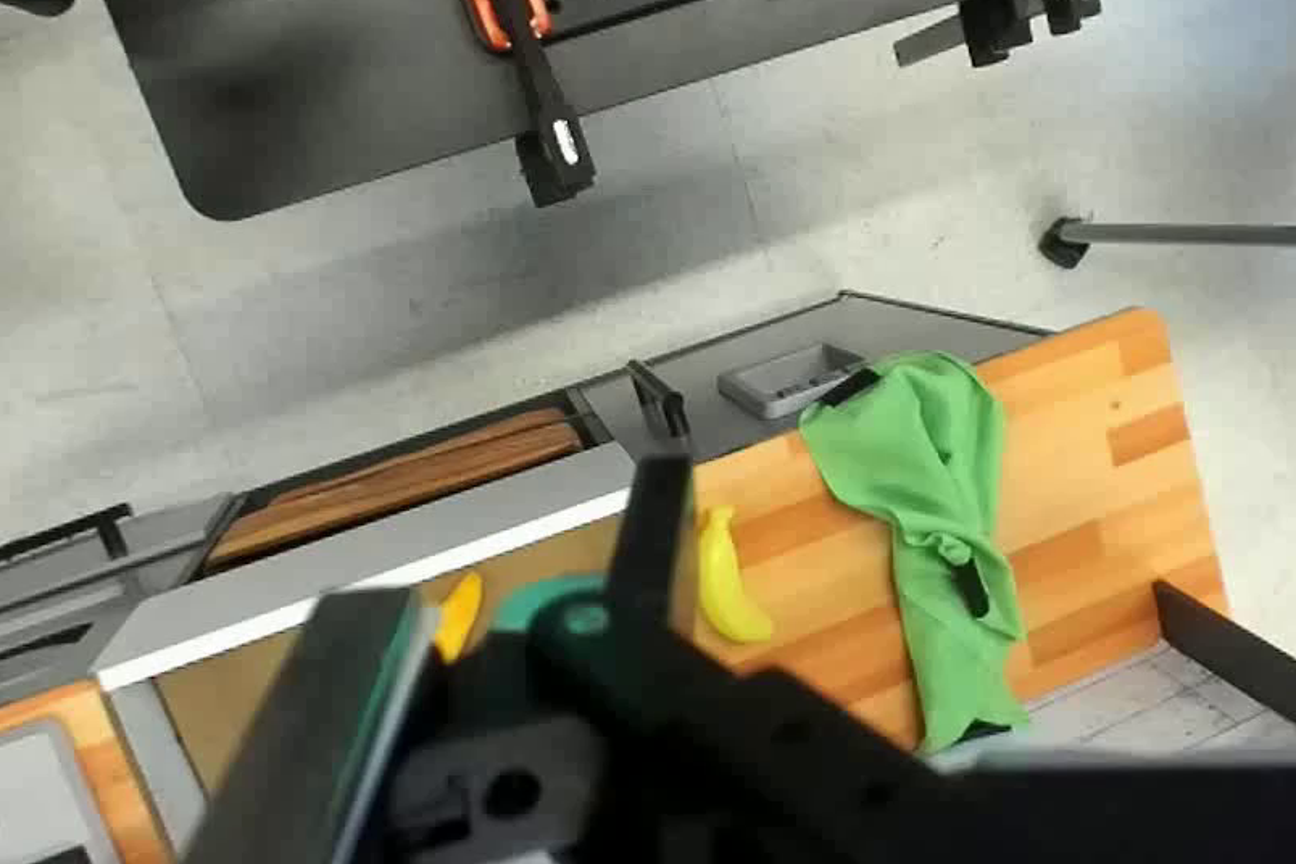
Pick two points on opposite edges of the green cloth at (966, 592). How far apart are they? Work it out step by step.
Actual size: about 26.4 cm
Edge pixels: (879, 362), (1017, 724)
Size in pixels = sqrt((1017 - 879)^2 + (724 - 362)^2) = 387 px
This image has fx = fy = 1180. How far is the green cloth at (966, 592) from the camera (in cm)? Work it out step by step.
Depth = focal length * actual size / size in pixels = 1180 * 26.4 / 387 = 80.5 cm
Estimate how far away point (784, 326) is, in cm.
129.6
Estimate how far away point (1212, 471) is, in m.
1.524
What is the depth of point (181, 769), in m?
0.758
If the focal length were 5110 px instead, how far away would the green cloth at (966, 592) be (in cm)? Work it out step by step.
Depth = focal length * actual size / size in pixels = 5110 * 26.4 / 387 = 348.6 cm
